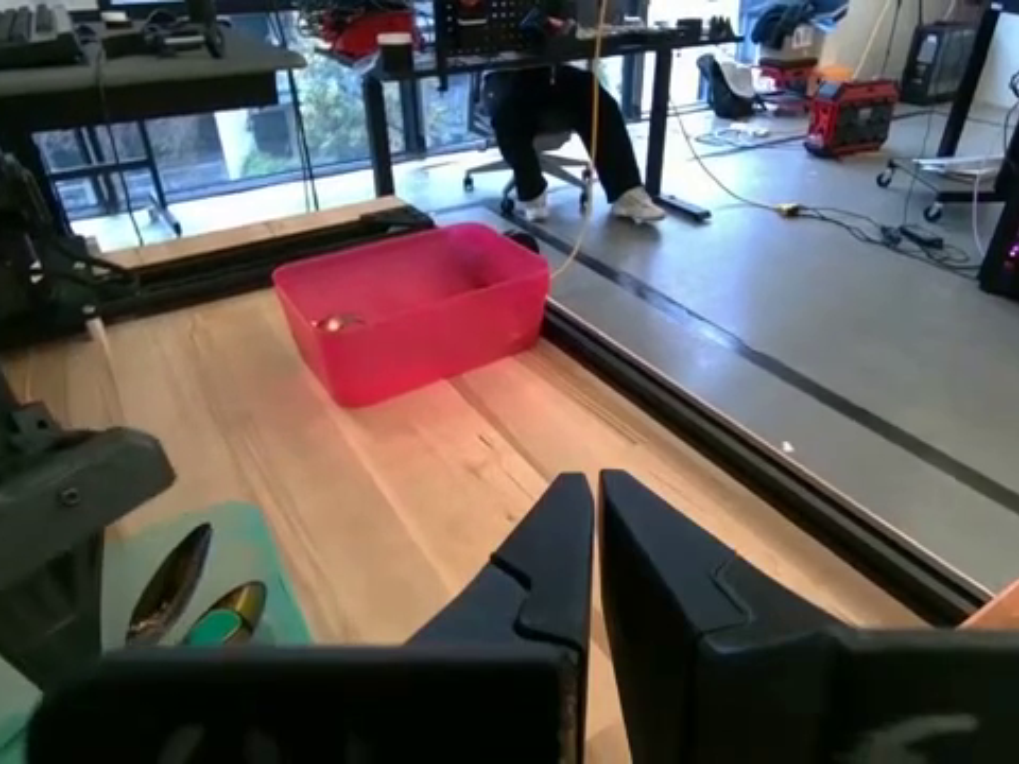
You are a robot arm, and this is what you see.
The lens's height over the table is 290 mm.
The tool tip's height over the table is 212 mm.
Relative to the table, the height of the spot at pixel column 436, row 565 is 0 mm.
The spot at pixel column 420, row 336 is 40 mm above the table.
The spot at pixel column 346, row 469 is 0 mm above the table.
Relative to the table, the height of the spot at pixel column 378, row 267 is 42 mm.
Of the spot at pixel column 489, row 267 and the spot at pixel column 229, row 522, the spot at pixel column 489, row 267 is lower.
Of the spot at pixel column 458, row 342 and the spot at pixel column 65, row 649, the spot at pixel column 458, row 342 is lower.
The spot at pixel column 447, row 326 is 42 mm above the table.
